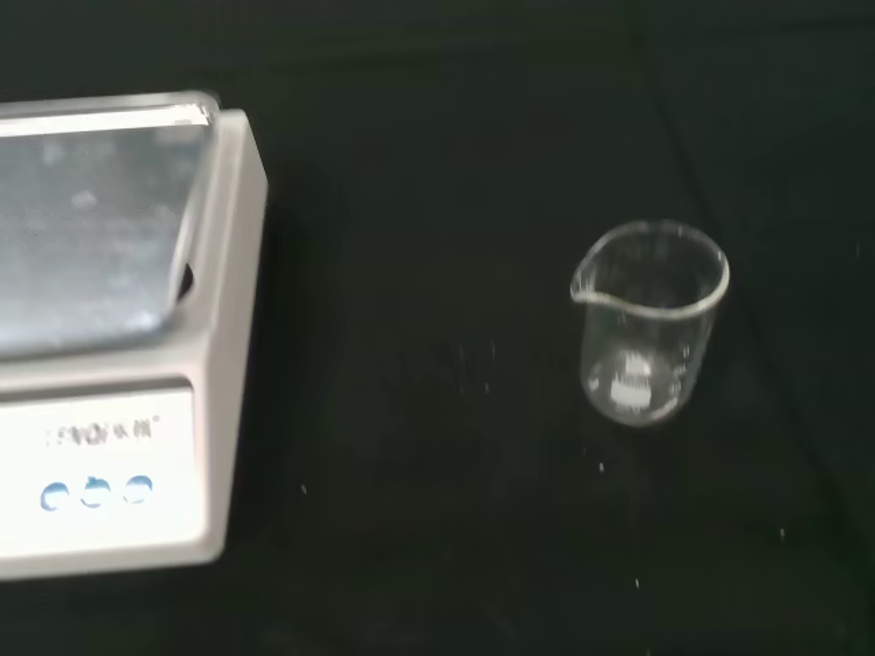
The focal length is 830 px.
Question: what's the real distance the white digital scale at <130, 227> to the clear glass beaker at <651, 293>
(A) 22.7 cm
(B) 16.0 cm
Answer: A

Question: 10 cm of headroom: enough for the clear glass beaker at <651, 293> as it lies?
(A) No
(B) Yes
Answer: B

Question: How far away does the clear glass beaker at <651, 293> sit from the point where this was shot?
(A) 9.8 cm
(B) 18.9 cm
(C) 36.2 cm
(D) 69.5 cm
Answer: C

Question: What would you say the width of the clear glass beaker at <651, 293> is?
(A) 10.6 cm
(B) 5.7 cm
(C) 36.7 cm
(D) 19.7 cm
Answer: B

